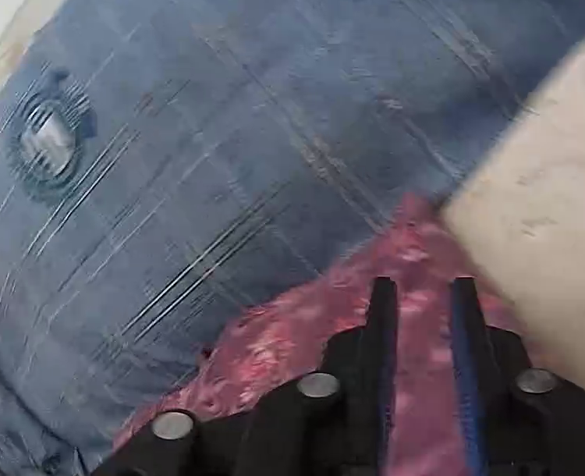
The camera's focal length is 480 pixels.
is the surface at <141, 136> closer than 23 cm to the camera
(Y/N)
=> N
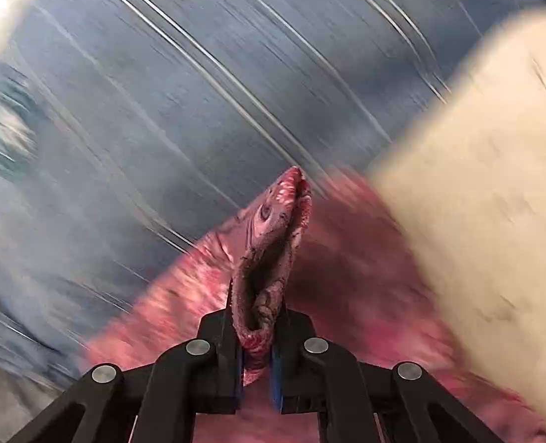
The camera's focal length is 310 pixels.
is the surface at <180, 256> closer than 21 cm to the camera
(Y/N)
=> N
